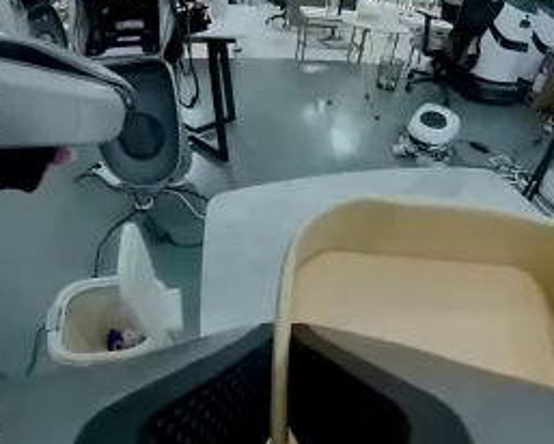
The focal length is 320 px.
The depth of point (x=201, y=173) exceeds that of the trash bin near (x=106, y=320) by 0.79 m.
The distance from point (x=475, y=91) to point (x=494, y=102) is 0.27 m.
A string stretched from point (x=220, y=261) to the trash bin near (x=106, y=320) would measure 0.69 m.
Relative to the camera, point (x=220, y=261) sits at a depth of 0.44 m.
